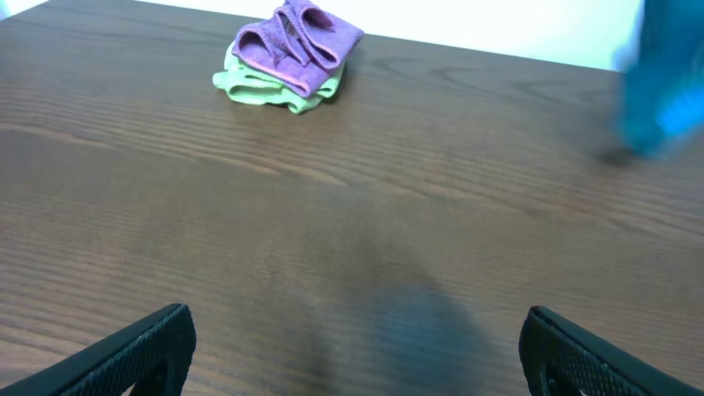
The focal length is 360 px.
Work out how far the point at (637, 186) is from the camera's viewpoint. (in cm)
35.8
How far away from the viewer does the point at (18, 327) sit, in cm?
21.2
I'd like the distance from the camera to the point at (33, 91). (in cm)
37.6
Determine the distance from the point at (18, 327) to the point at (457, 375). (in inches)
10.5
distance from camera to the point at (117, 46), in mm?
460
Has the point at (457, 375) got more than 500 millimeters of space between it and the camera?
no
